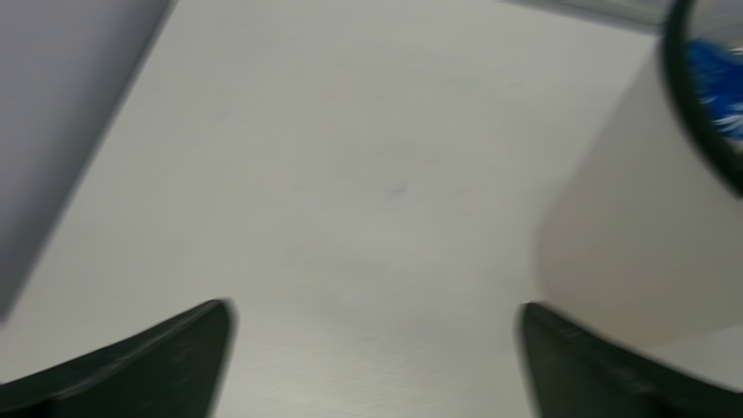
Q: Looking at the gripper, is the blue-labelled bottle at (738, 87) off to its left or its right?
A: right
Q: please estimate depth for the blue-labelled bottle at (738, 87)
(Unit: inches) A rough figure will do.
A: 11
